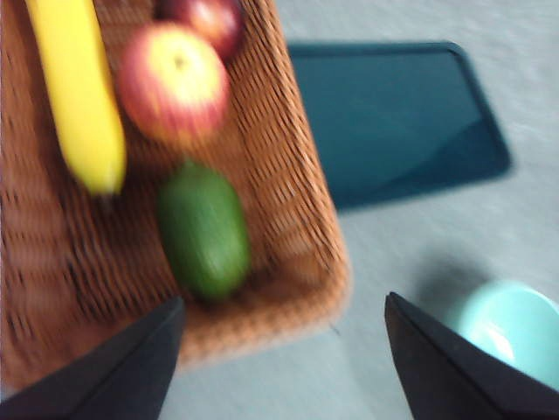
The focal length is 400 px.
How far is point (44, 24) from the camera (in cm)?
24.3
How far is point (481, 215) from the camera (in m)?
0.39
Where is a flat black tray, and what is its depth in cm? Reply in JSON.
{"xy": [393, 122], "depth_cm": 39.1}
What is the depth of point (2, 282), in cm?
19.3
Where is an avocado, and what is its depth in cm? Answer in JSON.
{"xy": [203, 229], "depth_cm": 23.7}
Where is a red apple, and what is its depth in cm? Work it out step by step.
Position in the image: (173, 83)
Endpoints: (133, 120), (213, 48)
Size in the image = sqrt((213 - 133)**2 + (120 - 48)**2) = 108 px
Physical size ~ 6.9 cm
Distance = focal length * physical size / size in the image = 400 * 6.9 / 108 = 25.6 cm
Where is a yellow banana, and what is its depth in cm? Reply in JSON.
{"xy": [79, 97], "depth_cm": 24.2}
